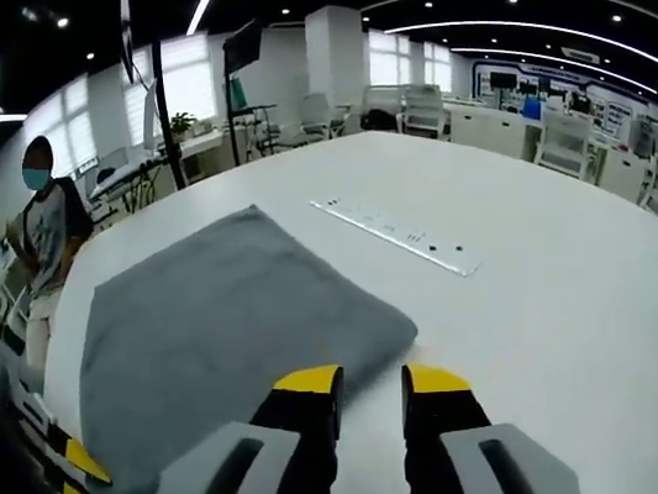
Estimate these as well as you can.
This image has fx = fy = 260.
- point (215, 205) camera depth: 21 in
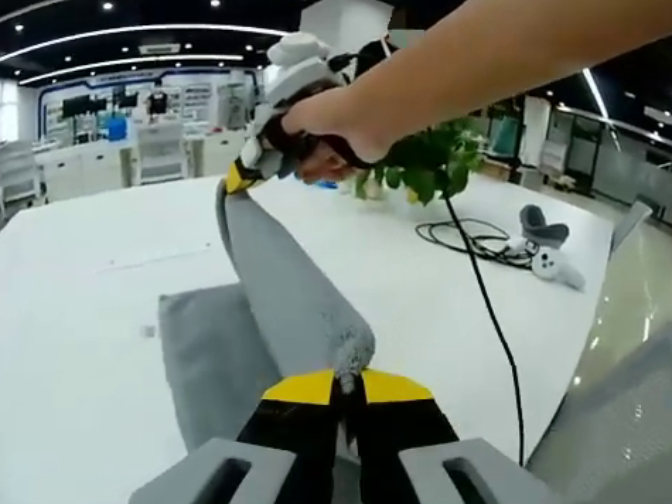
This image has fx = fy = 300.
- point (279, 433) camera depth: 3 in
